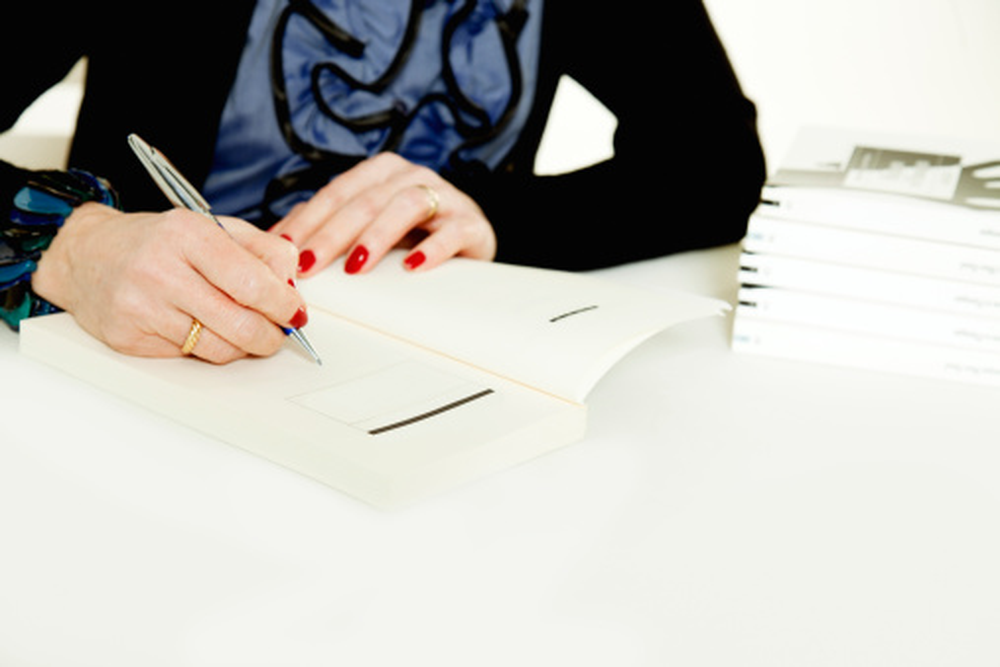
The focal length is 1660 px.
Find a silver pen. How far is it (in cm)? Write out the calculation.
Location: (192, 204)
Endpoints: (133, 135), (322, 362)
Span in the image = sqrt((322 - 133)**2 + (362 - 135)**2) = 295 px
Actual span ~ 12.8 cm
Distance = focal length * actual span / span in the image = 1660 * 12.8 / 295 = 72.0 cm
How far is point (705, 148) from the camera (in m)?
0.991
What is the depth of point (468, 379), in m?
0.671
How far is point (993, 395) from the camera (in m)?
0.753
